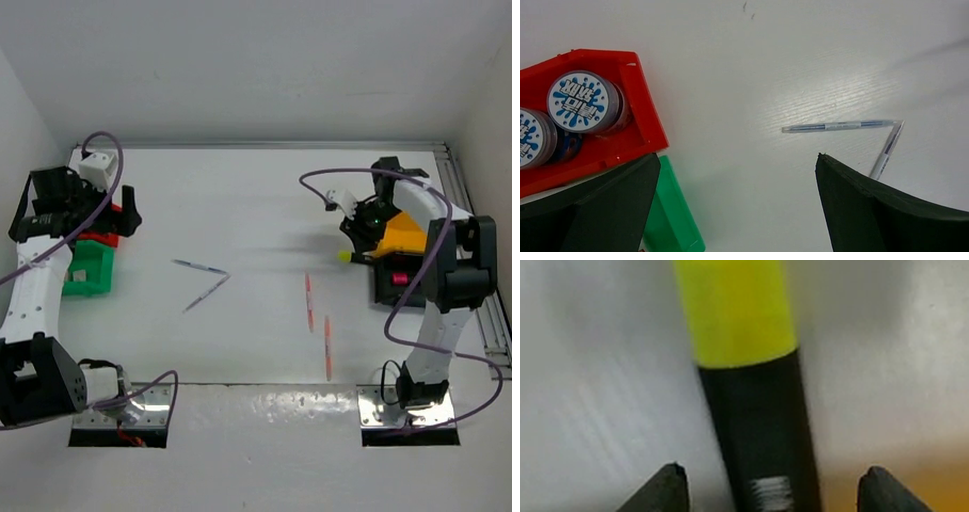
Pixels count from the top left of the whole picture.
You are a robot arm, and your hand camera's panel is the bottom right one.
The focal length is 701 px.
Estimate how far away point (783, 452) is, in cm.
19.0
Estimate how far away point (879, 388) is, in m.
0.19
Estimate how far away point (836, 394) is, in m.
0.20
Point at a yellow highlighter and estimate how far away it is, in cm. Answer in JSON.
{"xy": [737, 331], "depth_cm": 17.6}
